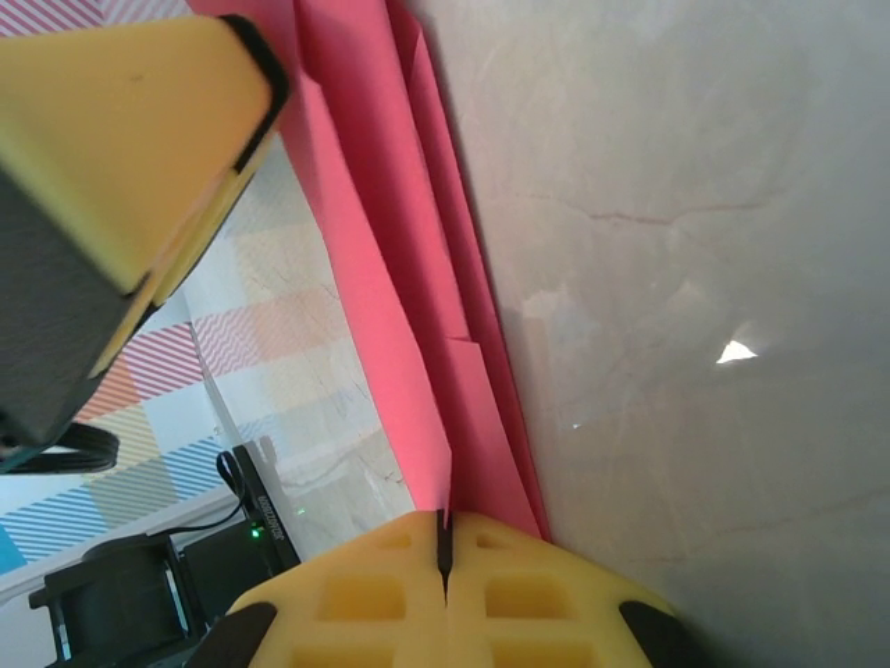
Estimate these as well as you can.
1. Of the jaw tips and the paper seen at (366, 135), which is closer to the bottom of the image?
the jaw tips
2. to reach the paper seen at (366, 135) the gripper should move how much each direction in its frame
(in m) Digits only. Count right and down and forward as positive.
[-0.012, -0.063, 0.018]
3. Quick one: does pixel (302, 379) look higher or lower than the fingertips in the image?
higher
